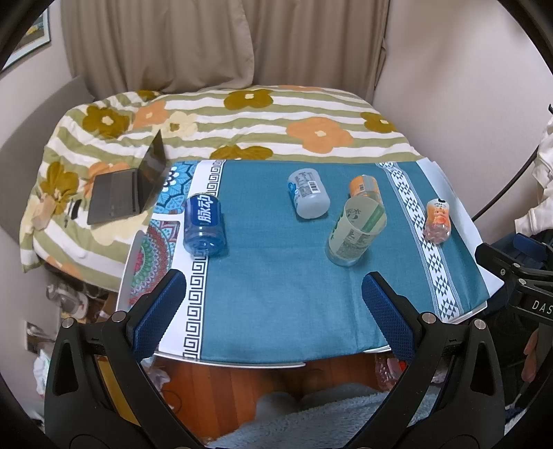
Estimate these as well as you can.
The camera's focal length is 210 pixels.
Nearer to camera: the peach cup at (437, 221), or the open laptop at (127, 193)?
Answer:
I'd say the peach cup.
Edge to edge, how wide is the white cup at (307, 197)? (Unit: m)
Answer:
Maybe 0.060 metres.
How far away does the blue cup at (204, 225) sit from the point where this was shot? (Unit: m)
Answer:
That's 0.299 metres.
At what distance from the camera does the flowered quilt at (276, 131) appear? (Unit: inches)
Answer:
About 34.2 inches from the camera.
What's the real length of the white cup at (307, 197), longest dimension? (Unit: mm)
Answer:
It's about 93 millimetres long.
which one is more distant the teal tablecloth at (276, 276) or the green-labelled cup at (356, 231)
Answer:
The teal tablecloth is deeper.
